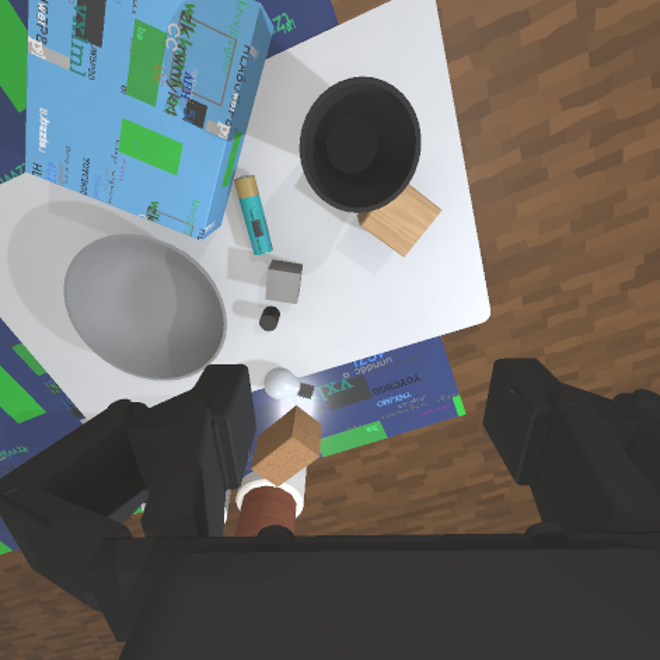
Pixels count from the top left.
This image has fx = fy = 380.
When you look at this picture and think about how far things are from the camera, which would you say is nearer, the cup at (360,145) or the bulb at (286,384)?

Looks like the cup.

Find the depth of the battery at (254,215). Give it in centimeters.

It's about 33cm away.

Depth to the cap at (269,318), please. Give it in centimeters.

It's roughly 37cm from the lens.

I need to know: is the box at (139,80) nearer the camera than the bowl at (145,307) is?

yes

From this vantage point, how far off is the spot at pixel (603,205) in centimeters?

117cm from the camera.

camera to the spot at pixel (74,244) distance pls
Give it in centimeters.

36cm from the camera.

